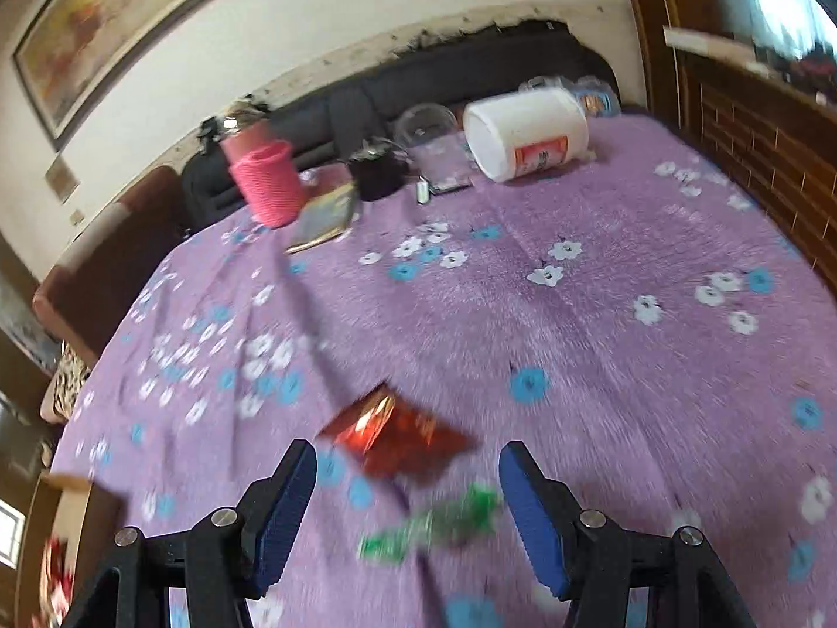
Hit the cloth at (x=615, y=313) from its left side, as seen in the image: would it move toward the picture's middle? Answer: No.
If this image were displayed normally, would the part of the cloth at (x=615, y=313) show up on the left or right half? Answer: Right.
